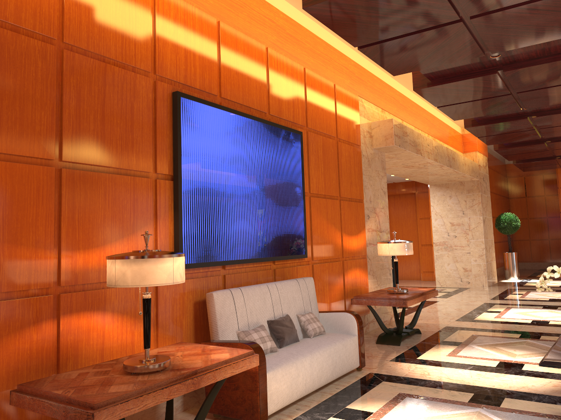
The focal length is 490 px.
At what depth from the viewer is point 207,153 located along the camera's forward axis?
4238mm

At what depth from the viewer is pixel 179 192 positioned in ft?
12.8

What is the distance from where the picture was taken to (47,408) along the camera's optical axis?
239cm

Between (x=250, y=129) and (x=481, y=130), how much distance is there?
604 centimetres

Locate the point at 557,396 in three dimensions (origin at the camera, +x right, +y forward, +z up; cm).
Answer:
(223, 391, -166)

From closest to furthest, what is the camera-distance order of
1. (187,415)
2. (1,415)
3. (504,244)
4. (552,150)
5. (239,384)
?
(1,415) < (239,384) < (187,415) < (552,150) < (504,244)

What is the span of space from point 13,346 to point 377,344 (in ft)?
14.5

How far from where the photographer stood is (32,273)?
9.53 ft

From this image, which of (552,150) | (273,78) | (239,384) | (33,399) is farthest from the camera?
(552,150)

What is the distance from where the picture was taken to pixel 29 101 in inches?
118

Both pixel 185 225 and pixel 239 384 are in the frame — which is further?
pixel 185 225

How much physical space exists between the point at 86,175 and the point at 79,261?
570mm

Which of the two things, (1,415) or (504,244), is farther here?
(504,244)

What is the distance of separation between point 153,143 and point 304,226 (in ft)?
7.35

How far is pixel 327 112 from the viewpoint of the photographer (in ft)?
20.8

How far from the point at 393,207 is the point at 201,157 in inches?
480

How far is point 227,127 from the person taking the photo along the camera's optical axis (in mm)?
4498

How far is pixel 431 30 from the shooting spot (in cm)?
465

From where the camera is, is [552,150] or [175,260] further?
[552,150]

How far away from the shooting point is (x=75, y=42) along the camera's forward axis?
3.29 m

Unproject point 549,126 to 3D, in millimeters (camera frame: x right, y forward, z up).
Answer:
(4968, 8975, 1196)

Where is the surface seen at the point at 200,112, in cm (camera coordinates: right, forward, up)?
(-69, 421, 67)

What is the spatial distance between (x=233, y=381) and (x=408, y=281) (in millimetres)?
11969
